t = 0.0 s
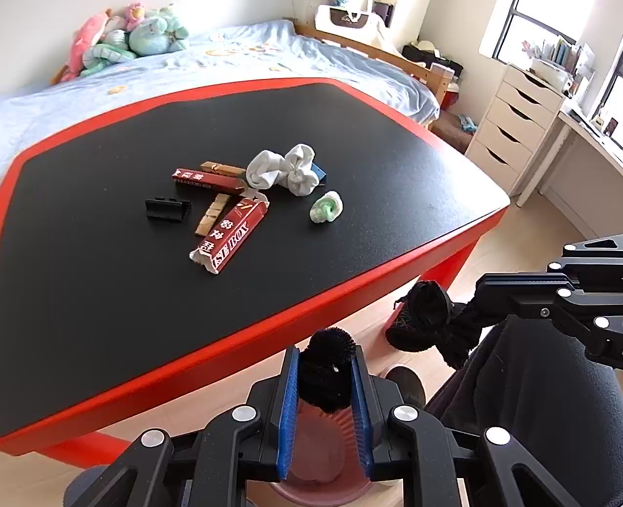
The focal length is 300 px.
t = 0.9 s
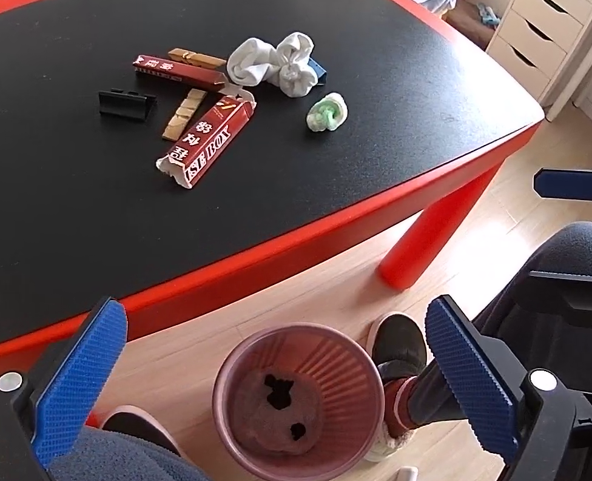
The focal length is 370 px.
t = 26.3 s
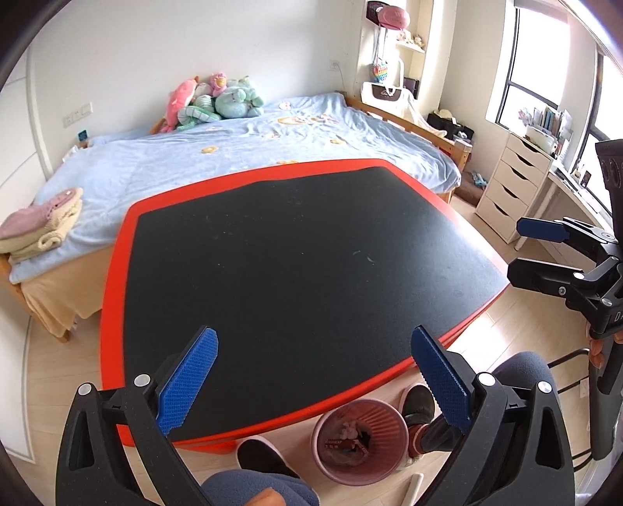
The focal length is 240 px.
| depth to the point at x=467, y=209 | 144.7 cm |
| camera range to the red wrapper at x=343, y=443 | 50.3 cm |
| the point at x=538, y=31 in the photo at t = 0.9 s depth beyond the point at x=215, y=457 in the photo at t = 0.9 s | 58.4 cm |
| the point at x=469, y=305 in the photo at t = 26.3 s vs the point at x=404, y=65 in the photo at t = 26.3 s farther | The point at x=404, y=65 in the photo at t = 26.3 s |
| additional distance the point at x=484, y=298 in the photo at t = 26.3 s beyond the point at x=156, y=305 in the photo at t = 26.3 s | 4.9 cm |
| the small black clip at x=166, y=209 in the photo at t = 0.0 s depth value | 25.4 cm |
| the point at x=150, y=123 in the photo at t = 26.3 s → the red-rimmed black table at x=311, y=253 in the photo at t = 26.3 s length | 155.2 cm |
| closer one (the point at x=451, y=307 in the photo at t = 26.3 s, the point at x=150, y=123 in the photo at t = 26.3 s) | The point at x=451, y=307 in the photo at t = 26.3 s |
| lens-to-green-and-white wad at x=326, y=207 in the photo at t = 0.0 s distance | 27.3 cm |
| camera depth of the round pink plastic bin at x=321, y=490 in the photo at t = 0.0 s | 41.5 cm |
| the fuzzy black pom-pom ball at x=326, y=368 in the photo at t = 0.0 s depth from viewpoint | 10.8 cm |
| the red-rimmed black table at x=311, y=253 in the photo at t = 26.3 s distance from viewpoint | 36.8 cm |
